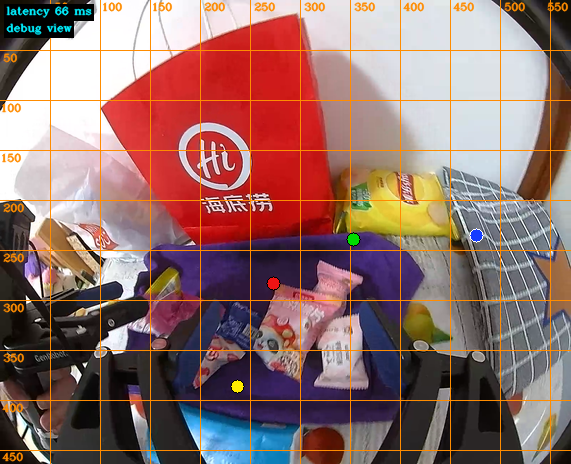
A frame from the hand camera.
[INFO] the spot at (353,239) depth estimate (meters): 0.258
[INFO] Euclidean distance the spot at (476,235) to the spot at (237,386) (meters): 0.334
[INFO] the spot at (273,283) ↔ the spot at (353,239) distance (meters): 0.112
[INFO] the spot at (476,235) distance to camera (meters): 0.201
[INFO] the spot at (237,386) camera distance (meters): 0.202
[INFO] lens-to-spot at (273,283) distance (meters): 0.275
